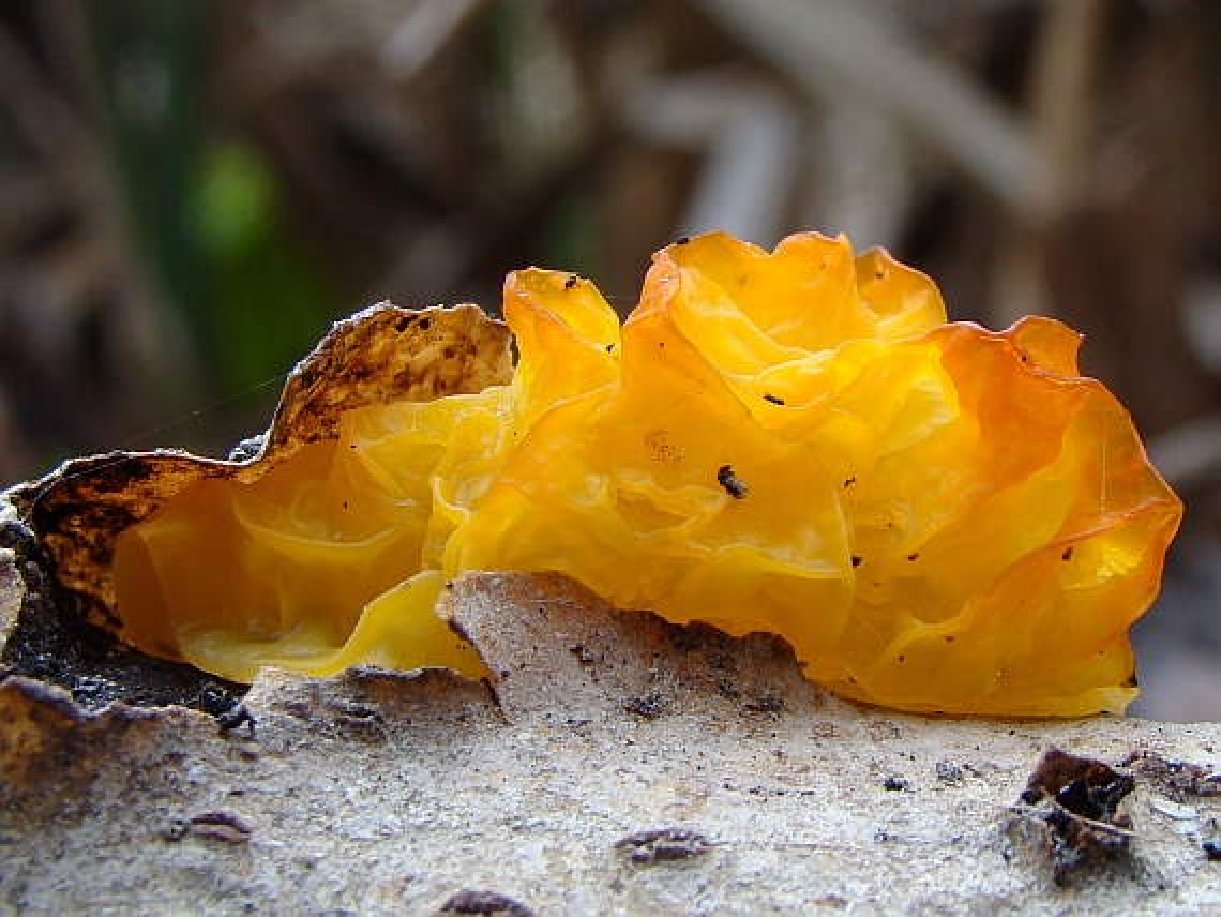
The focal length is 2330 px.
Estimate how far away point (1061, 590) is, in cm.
9.7
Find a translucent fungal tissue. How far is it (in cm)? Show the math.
Position in the image: (714, 491)
Opposite edges: (123, 534), (1159, 483)
Size in the image = √((1159 - 123)² + (534 - 483)²) = 1037 px
Actual size ≈ 4.3 cm
Depth = focal length · actual size / size in the image = 2330 · 4.3 / 1037 = 9.7 cm
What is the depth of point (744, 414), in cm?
9.5
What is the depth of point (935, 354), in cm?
9.7
